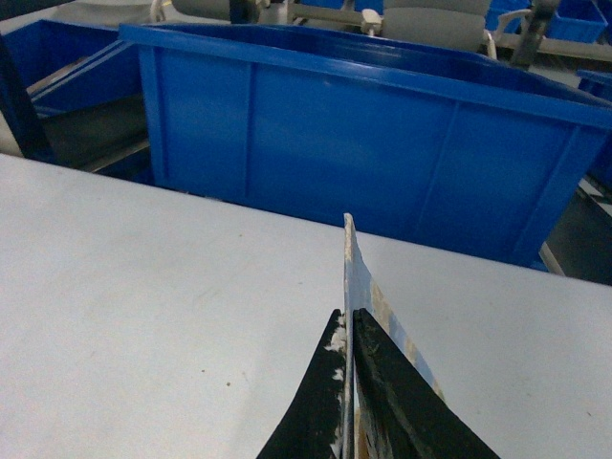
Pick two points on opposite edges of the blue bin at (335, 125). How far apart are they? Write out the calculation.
True size ~ 42.6 cm
Edge pixels: (143, 84), (580, 178)
Size in the image = sqrt((580 - 143)**2 + (178 - 84)**2) = 447 px
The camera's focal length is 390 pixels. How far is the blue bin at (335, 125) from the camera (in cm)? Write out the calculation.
Depth = focal length * true size / size in the image = 390 * 42.6 / 447 = 37.2 cm
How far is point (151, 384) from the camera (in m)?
0.22
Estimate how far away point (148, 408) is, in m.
0.21
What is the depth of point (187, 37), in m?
0.35
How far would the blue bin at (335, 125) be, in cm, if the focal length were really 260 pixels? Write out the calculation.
Depth = focal length * true size / size in the image = 260 * 42.6 / 447 = 24.8 cm
